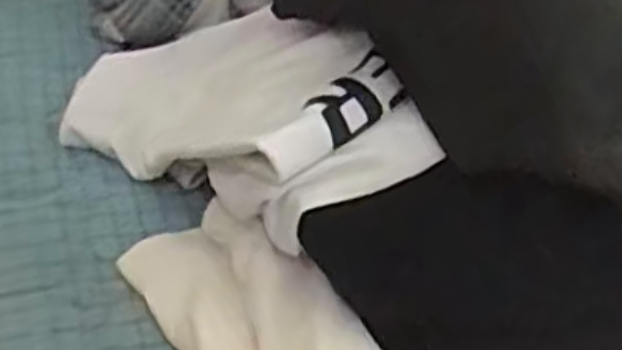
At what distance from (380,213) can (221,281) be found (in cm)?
10.0

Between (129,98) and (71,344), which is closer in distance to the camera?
(71,344)

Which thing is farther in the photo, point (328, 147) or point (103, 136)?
point (103, 136)

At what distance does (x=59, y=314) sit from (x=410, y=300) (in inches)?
7.47

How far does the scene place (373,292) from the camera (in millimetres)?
481

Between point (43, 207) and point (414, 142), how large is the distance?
0.23m

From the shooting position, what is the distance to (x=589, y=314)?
0.48 metres

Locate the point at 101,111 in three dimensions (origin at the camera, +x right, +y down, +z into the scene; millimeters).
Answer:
(-139, -42, 597)

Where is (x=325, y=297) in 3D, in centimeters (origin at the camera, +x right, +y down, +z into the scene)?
(0.7, 6.4, 48.9)

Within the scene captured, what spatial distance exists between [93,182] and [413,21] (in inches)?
8.87

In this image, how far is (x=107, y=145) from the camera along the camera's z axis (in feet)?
1.91

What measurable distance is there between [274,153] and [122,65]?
0.712ft

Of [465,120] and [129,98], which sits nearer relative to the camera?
[465,120]

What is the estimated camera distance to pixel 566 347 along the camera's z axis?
484 millimetres

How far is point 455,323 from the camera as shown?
484mm

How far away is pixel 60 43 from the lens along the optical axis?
65.8cm

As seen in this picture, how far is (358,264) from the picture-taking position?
47.6cm

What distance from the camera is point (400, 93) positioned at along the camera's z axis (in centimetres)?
48.7

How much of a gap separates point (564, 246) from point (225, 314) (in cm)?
17.8

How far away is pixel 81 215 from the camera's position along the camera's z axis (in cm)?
54.6

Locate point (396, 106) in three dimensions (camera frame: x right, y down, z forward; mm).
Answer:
(44, -36, 486)
